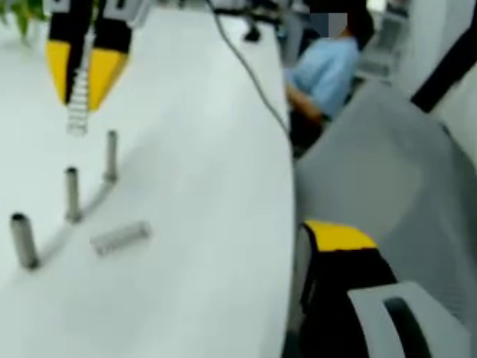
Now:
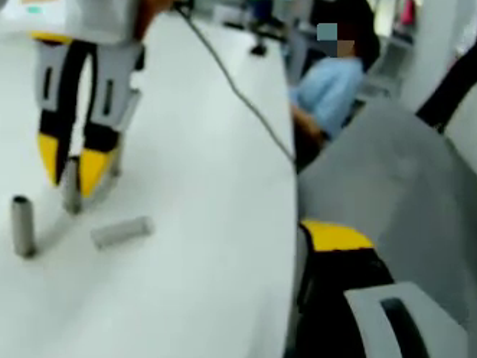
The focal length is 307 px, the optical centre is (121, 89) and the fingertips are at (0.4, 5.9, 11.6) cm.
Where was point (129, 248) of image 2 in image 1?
[129, 253]
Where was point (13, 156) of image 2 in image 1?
[13, 169]
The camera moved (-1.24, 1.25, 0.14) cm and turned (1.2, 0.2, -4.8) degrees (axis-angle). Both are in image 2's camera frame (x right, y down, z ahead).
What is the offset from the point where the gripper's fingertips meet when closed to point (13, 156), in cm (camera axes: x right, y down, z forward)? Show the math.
Match in image 1: (13, 169)
Lens distortion: too large to triangulate
Depth by eye ≈ 32.3 cm
Right of the camera ≈ -12.1 cm
Down from the camera ≈ 7.5 cm
From the fingertips = (right, down, depth) − fingertips = (-12.1, 7.5, 32.3) − (0.4, 5.9, 11.6) = (-12.5, 1.6, 20.7) cm
Is that point where the fingertips would close? no
